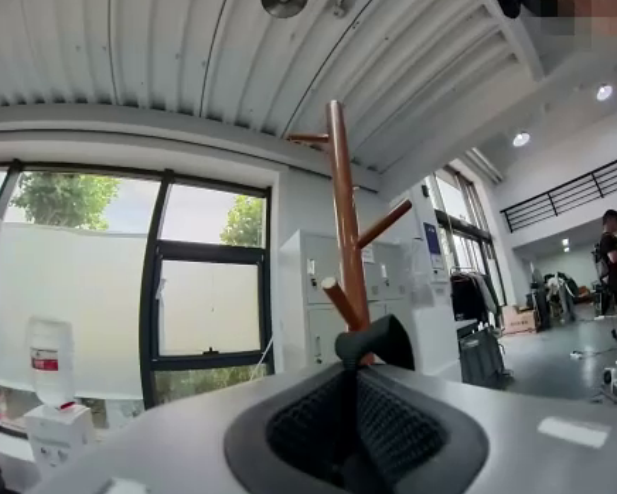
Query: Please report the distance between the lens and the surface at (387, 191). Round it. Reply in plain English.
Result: The surface at (387, 191) sits about 246cm away.
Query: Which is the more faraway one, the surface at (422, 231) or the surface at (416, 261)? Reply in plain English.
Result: The surface at (422, 231) is the farther one.
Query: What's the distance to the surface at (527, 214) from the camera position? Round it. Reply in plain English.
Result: Looks like 481cm.
